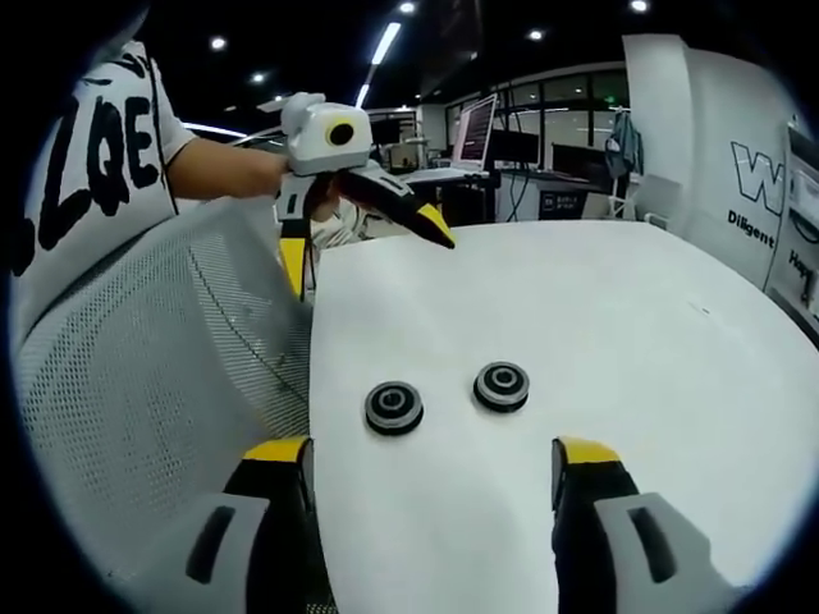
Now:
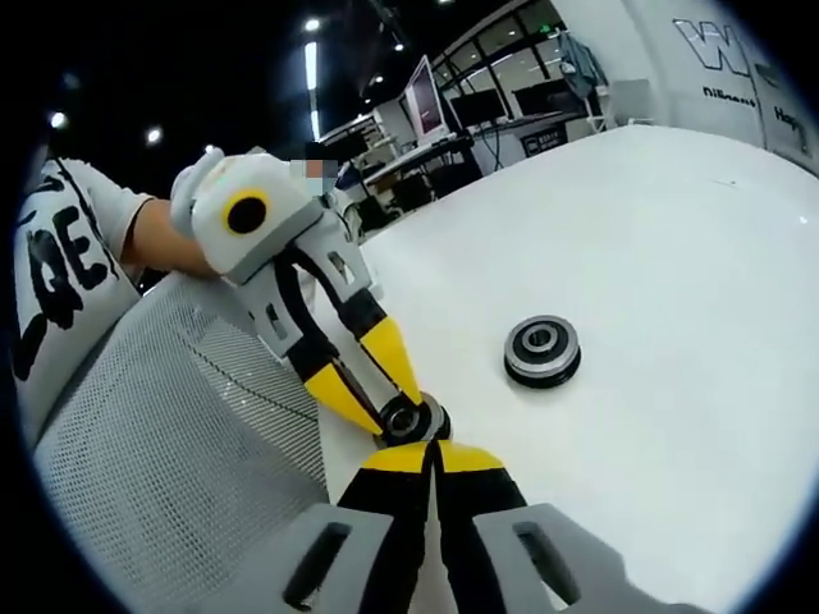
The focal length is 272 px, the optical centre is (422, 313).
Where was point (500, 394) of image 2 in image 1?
[463, 406]
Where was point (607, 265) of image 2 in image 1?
[569, 342]
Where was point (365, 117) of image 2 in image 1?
[408, 109]
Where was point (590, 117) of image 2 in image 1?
[613, 196]
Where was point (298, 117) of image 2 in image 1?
[356, 84]
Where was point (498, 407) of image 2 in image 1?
[460, 414]
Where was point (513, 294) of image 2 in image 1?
[492, 338]
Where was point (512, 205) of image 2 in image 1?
[513, 260]
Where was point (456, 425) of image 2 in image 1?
[426, 418]
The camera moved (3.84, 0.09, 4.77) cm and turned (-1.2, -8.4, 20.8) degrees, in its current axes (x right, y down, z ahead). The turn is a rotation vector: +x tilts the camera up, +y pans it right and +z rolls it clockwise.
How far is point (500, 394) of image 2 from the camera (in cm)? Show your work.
Match in image 1: (463, 406)
Lens distortion: small
Corrected for the turn = (463, 406) rotated by (1.2, 8.4, -20.8) degrees = (535, 375)
Disparity in x = 535 - 500 = 35 px
Pixels from centre = 535 - 422 = 113 px
Depth = (focal length × move right - pixels from centre × move ahead) / disparity = (272 × 3.84 - 113 × 4.77) / 35 = (1044.48 - 539.01) / 35 = 505.47 / 35 = 14.4 cm
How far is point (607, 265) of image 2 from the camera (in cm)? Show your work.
Match in image 1: (569, 342)
Lens distortion: too large to triangulate
Depth by eye ≈ 17.9 cm
